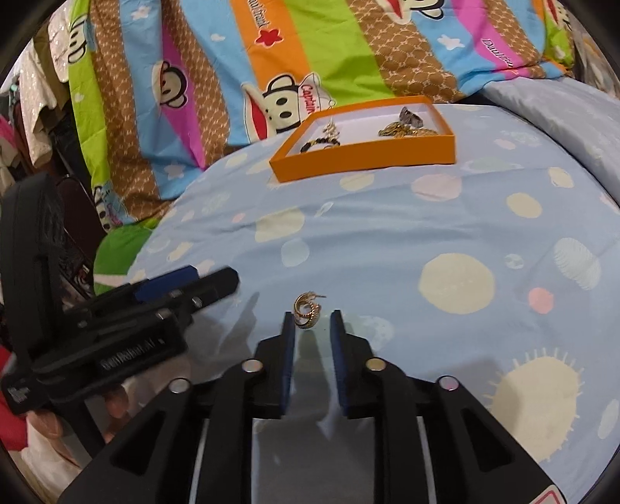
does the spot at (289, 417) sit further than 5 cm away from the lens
yes
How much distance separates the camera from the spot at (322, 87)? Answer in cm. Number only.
43.3
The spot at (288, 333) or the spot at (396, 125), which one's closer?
spot at (288, 333)
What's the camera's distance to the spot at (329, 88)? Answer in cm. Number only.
43.3
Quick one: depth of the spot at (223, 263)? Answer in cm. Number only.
22.1
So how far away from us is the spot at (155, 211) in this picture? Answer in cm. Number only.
56.8
